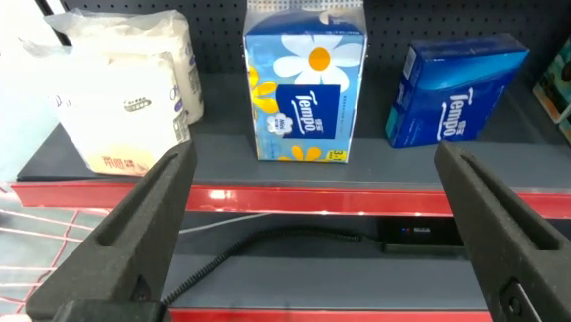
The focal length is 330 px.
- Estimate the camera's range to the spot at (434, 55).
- About 40.2 centimeters.
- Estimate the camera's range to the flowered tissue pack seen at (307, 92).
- About 39.6 centimeters.
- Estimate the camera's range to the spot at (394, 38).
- About 59.8 centimeters.
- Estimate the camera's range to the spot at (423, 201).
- About 45.6 centimeters.
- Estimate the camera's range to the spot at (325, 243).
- About 81.6 centimeters.
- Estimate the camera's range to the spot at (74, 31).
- About 44.0 centimeters.
